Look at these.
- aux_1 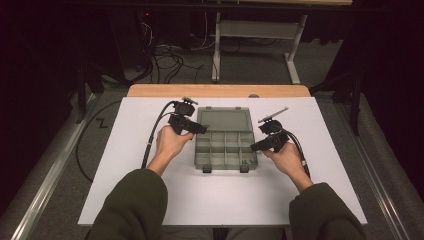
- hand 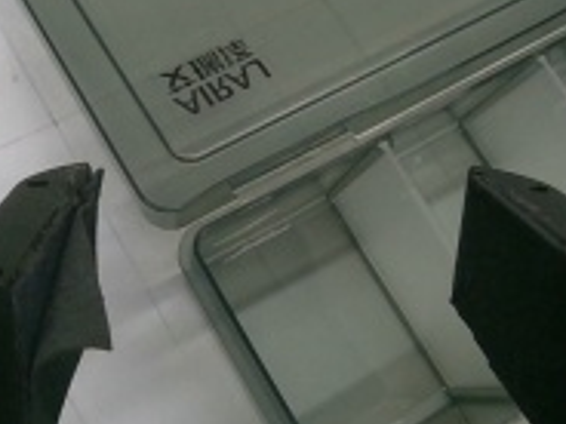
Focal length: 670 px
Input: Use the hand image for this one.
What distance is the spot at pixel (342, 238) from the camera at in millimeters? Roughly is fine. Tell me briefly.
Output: Estimated at 186 mm.
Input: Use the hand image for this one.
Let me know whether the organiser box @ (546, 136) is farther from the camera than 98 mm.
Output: yes
